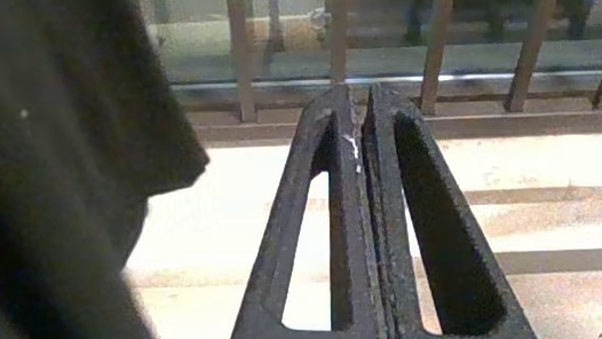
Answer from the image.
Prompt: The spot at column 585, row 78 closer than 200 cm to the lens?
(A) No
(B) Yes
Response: (B) Yes

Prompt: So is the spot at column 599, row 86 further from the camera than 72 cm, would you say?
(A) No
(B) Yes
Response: (B) Yes

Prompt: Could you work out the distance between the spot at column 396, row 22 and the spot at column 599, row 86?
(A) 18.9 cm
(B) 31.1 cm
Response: (B) 31.1 cm

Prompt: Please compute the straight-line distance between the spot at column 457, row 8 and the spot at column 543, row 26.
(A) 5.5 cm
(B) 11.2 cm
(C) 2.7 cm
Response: (B) 11.2 cm

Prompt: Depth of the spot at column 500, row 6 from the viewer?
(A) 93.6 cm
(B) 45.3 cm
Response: (A) 93.6 cm

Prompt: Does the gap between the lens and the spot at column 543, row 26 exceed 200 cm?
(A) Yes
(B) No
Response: (B) No

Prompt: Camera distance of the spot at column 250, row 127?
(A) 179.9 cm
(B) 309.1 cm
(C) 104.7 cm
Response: (C) 104.7 cm

